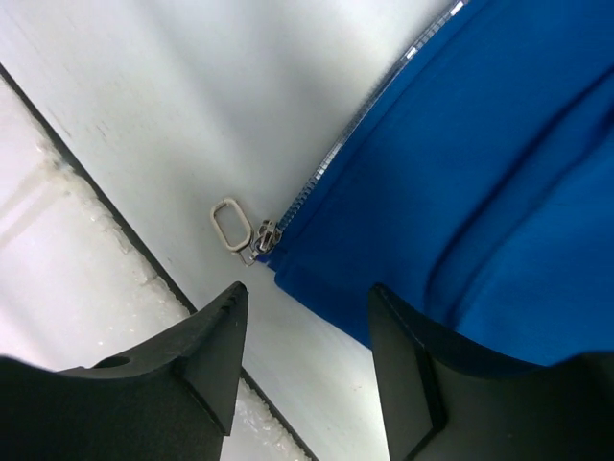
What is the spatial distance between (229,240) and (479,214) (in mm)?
103

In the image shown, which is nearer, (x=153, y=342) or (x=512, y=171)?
(x=153, y=342)

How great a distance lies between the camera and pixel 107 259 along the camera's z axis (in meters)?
0.17

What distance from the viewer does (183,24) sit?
0.15 m

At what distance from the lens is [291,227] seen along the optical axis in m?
0.16

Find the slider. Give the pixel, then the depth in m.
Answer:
(266,233), 0.162 m

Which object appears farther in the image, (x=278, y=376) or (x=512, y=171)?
(x=278, y=376)

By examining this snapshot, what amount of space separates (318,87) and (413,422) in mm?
118

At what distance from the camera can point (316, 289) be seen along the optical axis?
16.2 cm

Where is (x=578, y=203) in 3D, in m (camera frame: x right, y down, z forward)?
(0.095, -0.011, 0.132)

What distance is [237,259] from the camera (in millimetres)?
168

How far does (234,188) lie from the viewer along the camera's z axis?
0.527ft

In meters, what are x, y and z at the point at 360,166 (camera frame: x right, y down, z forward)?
(0.019, -0.026, 0.147)

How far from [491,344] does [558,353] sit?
0.98 inches

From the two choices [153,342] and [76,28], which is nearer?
[153,342]

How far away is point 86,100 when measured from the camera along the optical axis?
0.527 ft

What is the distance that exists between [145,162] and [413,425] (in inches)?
5.70

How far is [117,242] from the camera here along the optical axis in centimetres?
17.0
